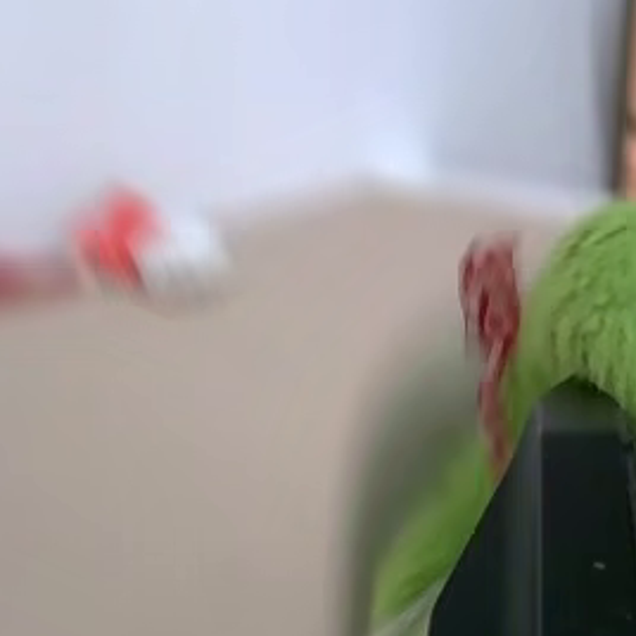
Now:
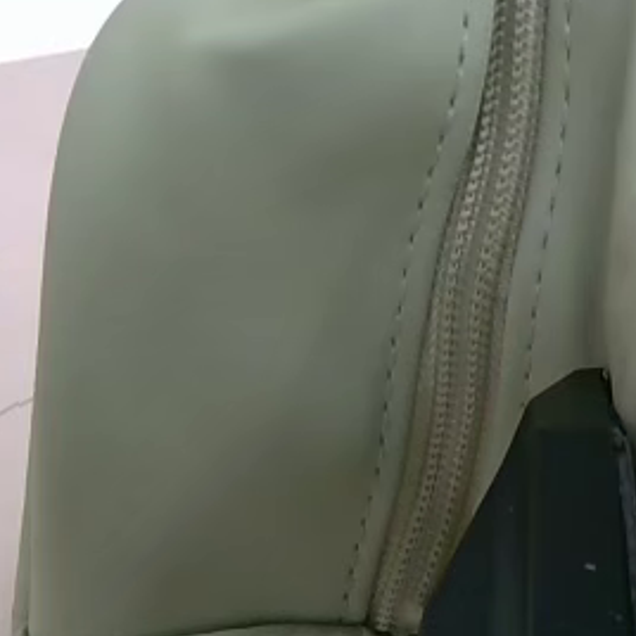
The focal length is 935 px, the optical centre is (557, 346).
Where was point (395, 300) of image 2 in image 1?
out of view
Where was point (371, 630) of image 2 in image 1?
out of view
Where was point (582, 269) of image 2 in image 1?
out of view
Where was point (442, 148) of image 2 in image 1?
out of view
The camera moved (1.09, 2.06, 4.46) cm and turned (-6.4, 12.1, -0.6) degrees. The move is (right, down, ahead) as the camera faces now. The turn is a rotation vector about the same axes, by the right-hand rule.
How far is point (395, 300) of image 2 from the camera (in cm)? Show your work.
In image 1: out of view, so can't triangulate
Depth by eye ≈ 10.2 cm
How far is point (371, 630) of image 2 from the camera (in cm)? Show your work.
In image 1: out of view, so can't triangulate
Depth by eye ≈ 10.7 cm
